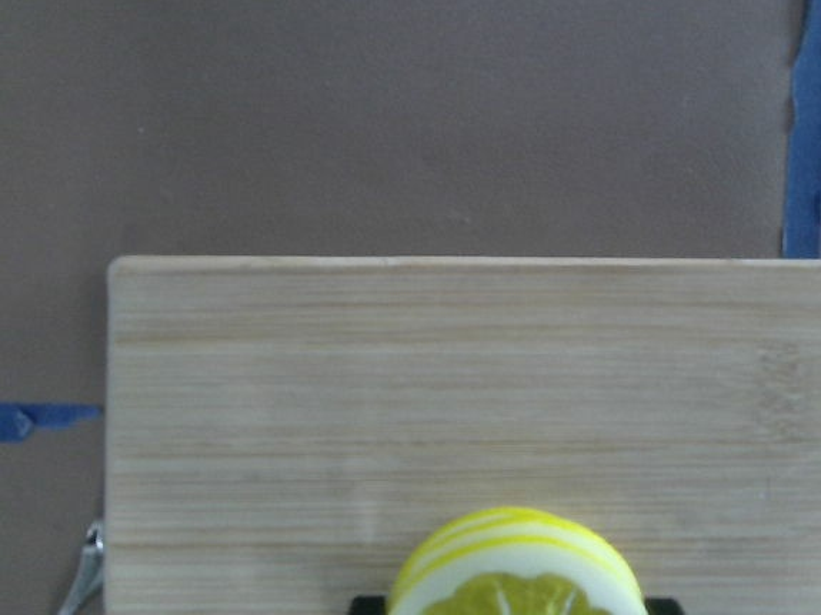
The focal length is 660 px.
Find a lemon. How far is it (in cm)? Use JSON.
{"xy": [514, 564], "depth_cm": 12.8}
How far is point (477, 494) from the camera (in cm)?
15.3
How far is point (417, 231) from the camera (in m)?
0.170
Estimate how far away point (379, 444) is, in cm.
15.2
